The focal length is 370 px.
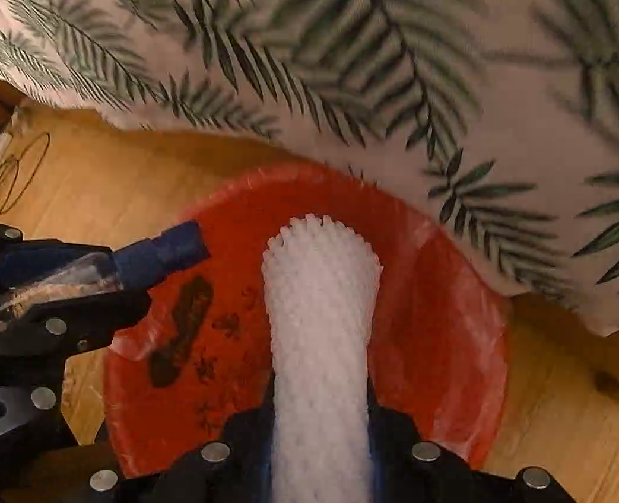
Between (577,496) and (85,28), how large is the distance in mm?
794

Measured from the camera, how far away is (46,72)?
315 millimetres

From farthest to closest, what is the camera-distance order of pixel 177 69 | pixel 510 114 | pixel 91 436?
pixel 91 436, pixel 177 69, pixel 510 114

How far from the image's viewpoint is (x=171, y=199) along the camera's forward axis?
0.650 meters

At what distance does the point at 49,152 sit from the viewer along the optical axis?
2.699 feet

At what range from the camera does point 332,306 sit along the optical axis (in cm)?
12.2

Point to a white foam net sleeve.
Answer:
[321, 328]

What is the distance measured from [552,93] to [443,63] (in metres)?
0.039

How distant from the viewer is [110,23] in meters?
0.173

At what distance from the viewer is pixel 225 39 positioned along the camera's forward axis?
16.3cm

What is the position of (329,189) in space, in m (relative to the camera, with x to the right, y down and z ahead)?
(0.015, -0.047, 0.274)

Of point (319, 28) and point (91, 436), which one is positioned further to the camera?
point (91, 436)

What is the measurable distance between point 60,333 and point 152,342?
0.659 feet

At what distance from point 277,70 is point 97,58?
15.6 centimetres

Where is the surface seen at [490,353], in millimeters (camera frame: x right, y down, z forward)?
(113, 60, 201)

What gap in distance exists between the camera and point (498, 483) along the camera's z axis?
6.3 cm

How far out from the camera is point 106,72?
8.85 inches

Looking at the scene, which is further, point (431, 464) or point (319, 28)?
point (319, 28)
